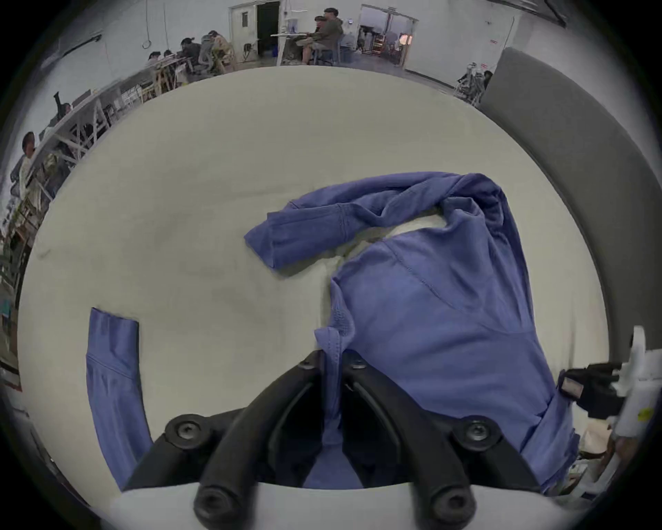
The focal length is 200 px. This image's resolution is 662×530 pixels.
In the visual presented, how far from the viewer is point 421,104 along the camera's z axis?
385mm
